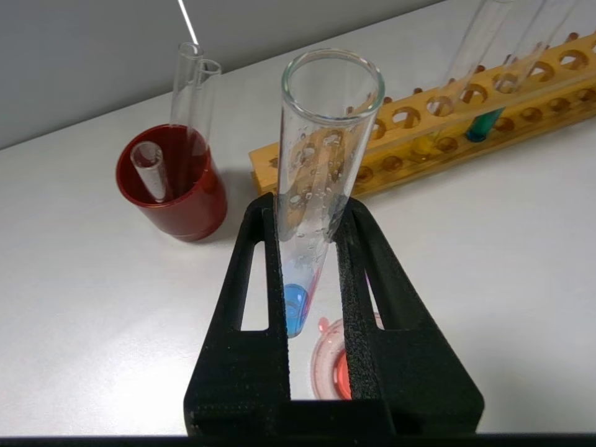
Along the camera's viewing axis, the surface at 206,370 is 0.074 m out.
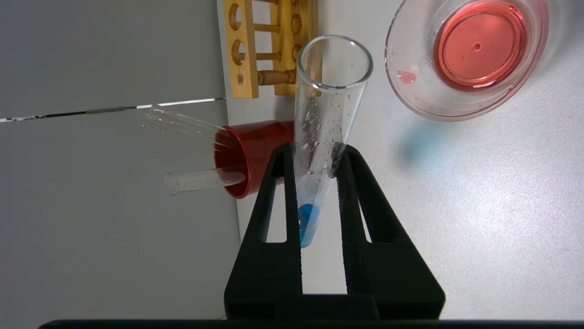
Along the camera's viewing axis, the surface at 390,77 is 0.207 m out.
